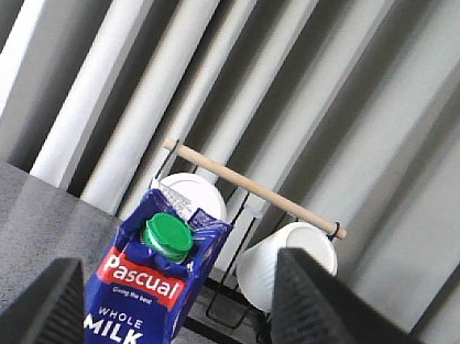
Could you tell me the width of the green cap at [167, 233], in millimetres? 31 mm.
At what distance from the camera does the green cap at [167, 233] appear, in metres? 0.328 m.
